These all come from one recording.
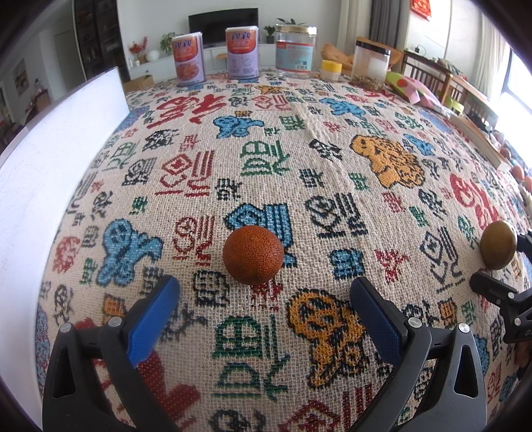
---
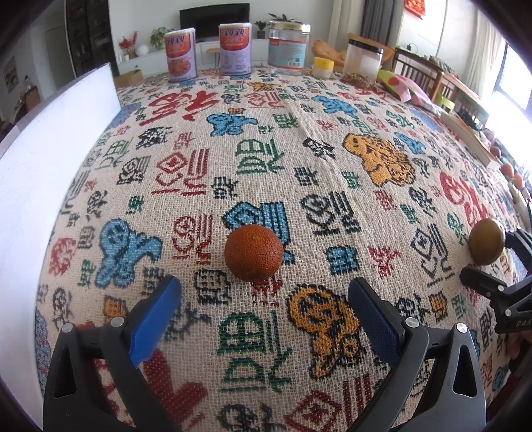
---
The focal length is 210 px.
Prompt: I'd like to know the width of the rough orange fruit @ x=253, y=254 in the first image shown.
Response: roughly 30 millimeters

